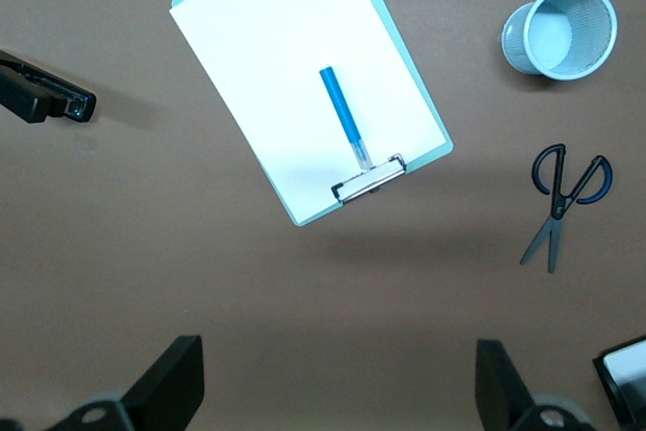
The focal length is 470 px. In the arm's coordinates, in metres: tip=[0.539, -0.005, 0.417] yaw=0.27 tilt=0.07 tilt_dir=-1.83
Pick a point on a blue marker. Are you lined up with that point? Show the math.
Blue marker: pixel (327, 74)
Going straight down, the gripper lands at: (374, 171)
Offset right in the picture ≈ -0.053 m
Offset up in the picture ≈ 0.116 m
Picture right, in the arm's axes = (cos(yaw), sin(yaw)) = (cos(0.27), sin(0.27)) = (0.964, 0.267)
Picture up, in the arm's axes = (-sin(yaw), cos(yaw)) = (-0.267, 0.964)
Move = offset right · picture right + offset up · picture up = -0.053 · (0.964, 0.267) + 0.116 · (-0.267, 0.964) = (-0.082, 0.098) m
New position = tip + move = (0.539, -0.005) + (-0.082, 0.098) = (0.457, 0.093) m
Length of the move = √((-0.082)² + 0.098²) = 0.128 m
Lined up (within 0.02 m)? 0.128 ≥ 0.02, so no
